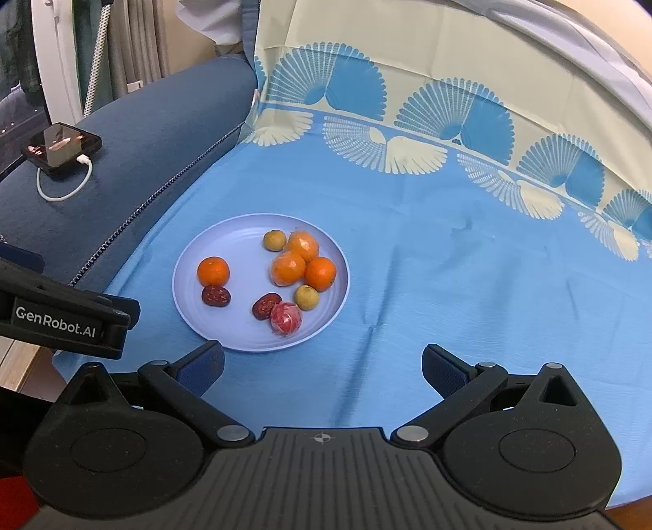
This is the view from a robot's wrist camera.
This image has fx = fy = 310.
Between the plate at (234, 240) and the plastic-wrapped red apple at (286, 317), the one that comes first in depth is the plastic-wrapped red apple.
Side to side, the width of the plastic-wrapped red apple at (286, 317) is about 3.2 cm.
